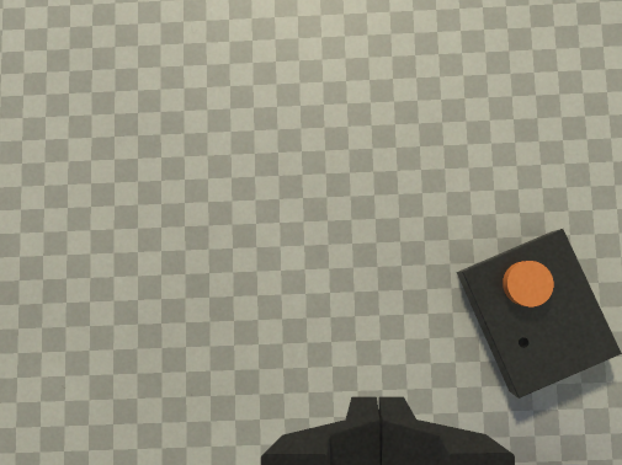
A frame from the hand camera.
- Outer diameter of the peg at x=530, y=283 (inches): 0.8 inches
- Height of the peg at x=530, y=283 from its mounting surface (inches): 0.3 inches
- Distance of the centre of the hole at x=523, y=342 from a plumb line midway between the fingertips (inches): 2.8 inches
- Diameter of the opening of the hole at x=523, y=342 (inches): 0.2 inches
